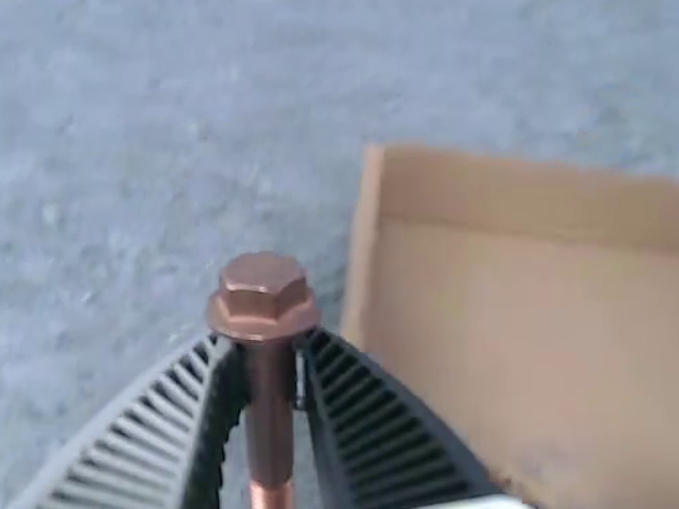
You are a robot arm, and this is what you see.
Operator: Distance of the surface at [556, 3] from the lens? (in cm) Number only.
Robot: 37.4
Operator: From where this photo was taken, how far away is the surface at [463, 431]? (in cm) Number only.
Robot: 21.8
Operator: How far is it from the surface at [161, 433] over to the surface at [499, 52]? (in cm) Number only.
Robot: 31.1
Operator: Figure out the depth difference between the surface at [2, 45] and the closer surface at [161, 433]
(in cm) Number only.
Robot: 23.6
Operator: Can you tell how far the surface at [275, 397] is from the camera? (in cm) Number only.
Robot: 11.4
